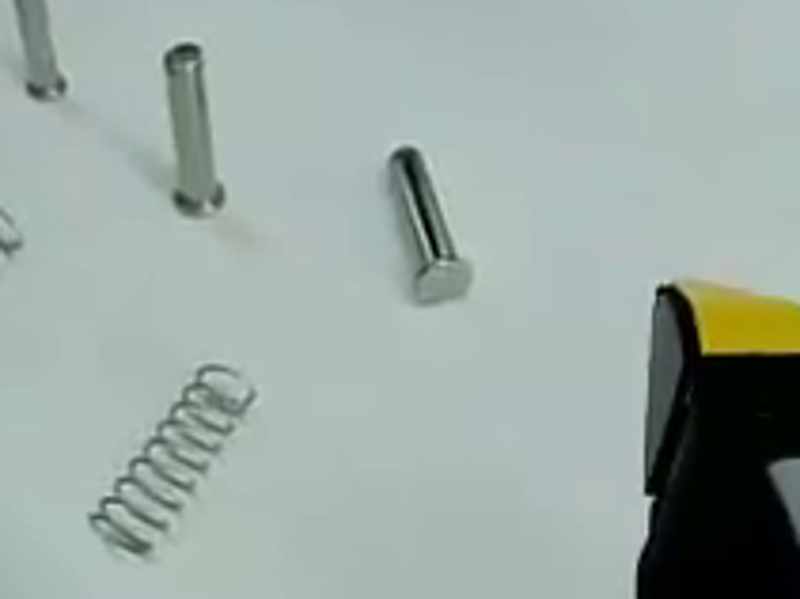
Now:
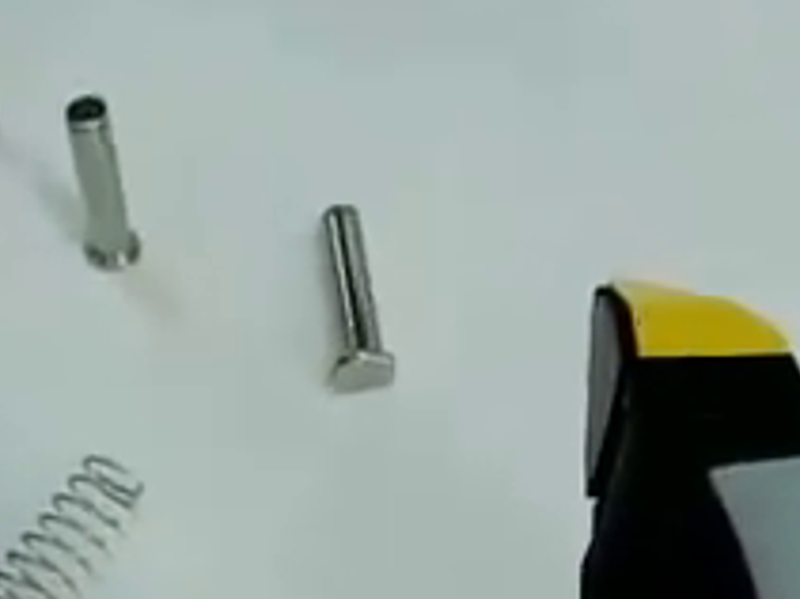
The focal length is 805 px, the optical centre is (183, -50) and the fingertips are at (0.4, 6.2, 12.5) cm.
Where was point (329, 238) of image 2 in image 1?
[398, 177]
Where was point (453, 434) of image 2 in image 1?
[526, 334]
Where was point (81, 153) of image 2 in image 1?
[175, 98]
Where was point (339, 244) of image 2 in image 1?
[408, 181]
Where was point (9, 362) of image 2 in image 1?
[111, 296]
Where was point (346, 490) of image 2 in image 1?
[432, 395]
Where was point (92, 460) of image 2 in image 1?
[207, 370]
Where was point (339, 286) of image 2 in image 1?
[411, 215]
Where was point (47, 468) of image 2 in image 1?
[164, 383]
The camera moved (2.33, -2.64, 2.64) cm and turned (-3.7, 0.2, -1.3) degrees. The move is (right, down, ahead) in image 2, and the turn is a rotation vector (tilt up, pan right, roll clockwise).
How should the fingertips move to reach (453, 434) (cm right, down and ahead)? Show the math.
In image 1: (526, 334)
Lens distortion: too large to triangulate
Estimated depth ≈ 16.3 cm
Right of the camera ≈ 6.6 cm
Down from the camera ≈ 11.8 cm
From the fingertips = (right, down, depth) - fingertips = (6.6, 11.8, 16.3) - (0.4, 6.2, 12.5) = (6.2, 5.6, 3.8) cm
Would closing now pinch that exact spot? no
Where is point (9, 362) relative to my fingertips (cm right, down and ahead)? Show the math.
In image 1: (111, 296)
Lens distortion: too large to triangulate
Estimated depth ≈ 19.2 cm
Right of the camera ≈ -4.7 cm
Down from the camera ≈ 11.0 cm
From the fingertips = (right, down, depth) - fingertips = (-4.7, 11.0, 19.2) - (0.4, 6.2, 12.5) = (-5.1, 4.8, 6.7) cm
Would closing now pinch that exact spot? no
